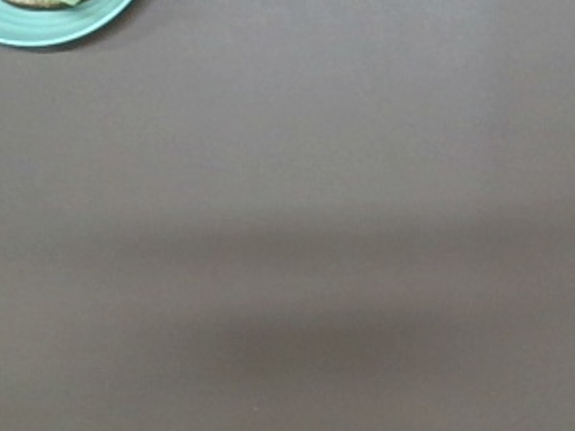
Q1. Is the spot at pixel (197,29) more distant from the camera than 370 mm?
A1. yes

Q2. Guess how far the spot at pixel (62,391) is from the lens. Report lengths in millimetres.
A2. About 608 mm.

Q3. please estimate depth for the spot at pixel (414,249)
Report lengths in millimetres.
A3. Roughly 567 mm from the viewpoint.

Q4. Where along the depth axis is the spot at pixel (231,214), counting from the camera, in millimetres?
A4. 572 mm from the camera.

